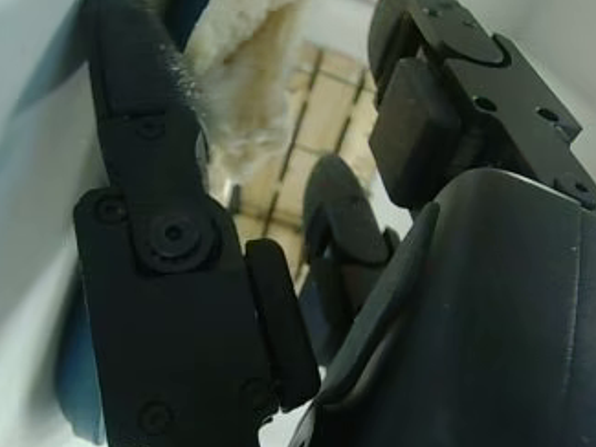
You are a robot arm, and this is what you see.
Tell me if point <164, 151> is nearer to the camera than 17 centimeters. Yes
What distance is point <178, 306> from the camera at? 8.1 centimeters
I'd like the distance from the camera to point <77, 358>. 14.0 centimeters
